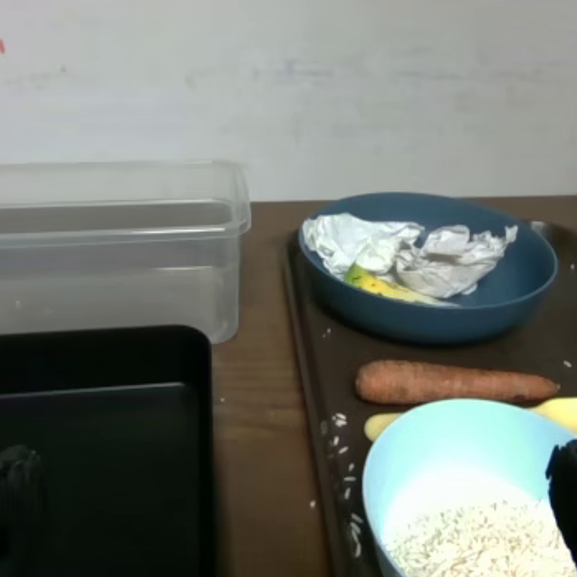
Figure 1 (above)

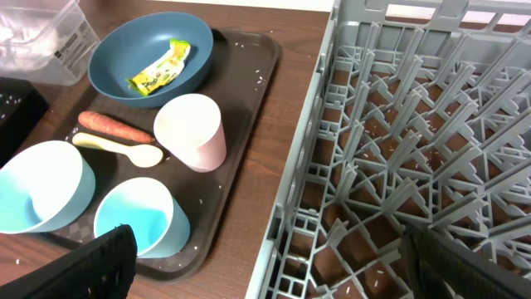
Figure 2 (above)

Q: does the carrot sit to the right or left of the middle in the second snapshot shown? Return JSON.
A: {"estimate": "left"}
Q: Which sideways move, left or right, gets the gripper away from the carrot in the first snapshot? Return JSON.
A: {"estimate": "left"}
